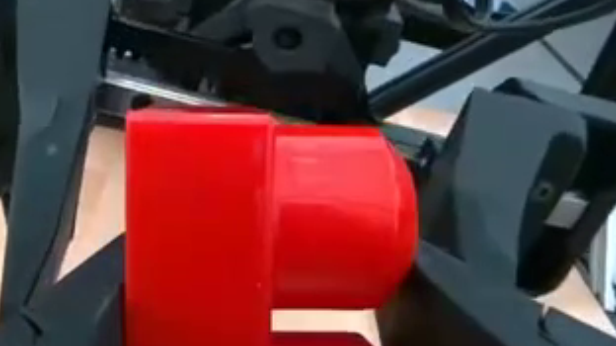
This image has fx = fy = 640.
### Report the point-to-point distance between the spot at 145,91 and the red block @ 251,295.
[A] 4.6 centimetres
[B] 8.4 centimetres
B

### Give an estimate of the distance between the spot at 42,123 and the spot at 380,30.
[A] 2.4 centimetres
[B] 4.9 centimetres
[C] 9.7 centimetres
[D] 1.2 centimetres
C

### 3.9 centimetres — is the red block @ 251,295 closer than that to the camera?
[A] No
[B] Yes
A

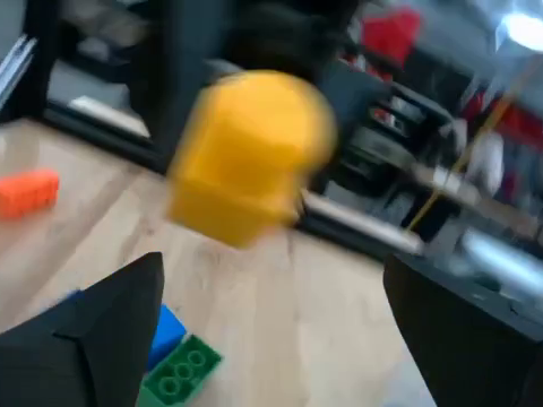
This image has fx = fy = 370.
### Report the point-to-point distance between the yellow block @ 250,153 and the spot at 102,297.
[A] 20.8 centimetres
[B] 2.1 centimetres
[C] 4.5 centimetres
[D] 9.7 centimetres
C

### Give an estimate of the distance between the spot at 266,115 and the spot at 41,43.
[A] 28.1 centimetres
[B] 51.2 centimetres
B

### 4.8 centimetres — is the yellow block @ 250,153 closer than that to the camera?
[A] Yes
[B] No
B

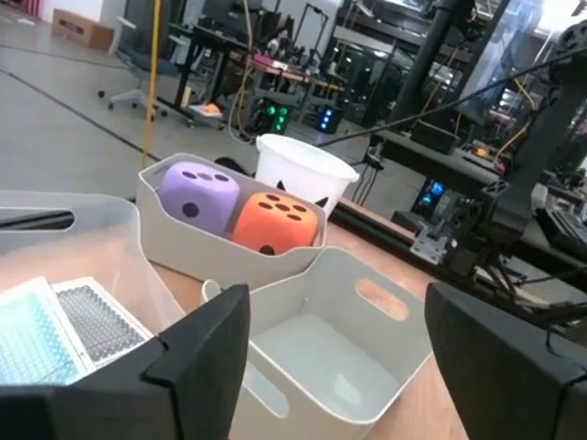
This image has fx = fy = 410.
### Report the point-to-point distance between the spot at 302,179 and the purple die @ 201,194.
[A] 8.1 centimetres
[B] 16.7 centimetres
B

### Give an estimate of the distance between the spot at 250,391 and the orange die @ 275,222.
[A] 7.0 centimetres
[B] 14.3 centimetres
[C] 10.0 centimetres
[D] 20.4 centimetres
D

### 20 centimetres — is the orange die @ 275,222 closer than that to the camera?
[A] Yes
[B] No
B

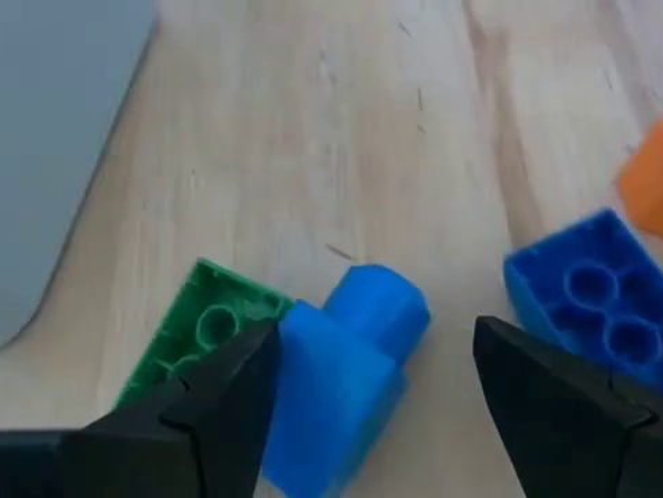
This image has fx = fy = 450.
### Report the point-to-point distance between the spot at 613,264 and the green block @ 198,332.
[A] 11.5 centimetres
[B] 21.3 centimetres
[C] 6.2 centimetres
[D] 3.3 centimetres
A

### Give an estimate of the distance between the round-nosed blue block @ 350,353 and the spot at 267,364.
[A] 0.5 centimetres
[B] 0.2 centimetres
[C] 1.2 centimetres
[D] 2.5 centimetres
D

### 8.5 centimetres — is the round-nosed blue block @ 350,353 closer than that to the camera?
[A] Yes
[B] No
B

